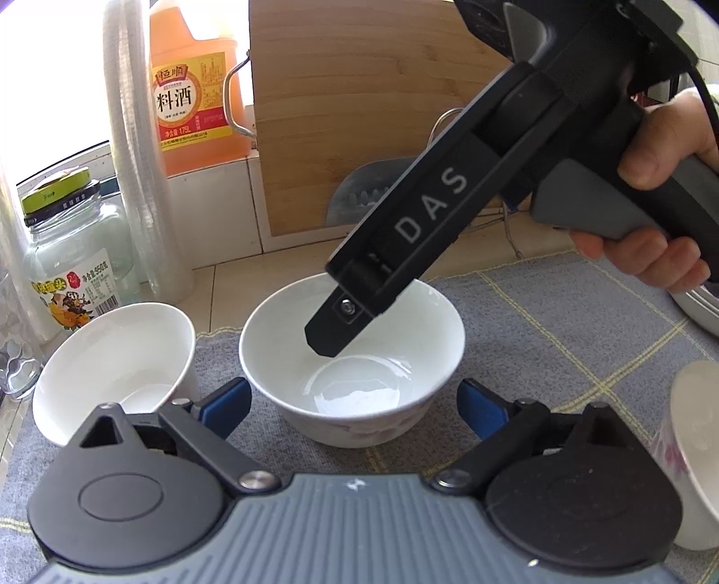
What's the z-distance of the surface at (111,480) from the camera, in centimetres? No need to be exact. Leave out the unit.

5

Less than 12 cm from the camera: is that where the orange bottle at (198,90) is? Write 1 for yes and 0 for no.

0

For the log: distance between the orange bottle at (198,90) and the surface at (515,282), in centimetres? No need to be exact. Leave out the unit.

35

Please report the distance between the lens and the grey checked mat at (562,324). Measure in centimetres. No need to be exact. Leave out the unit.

23

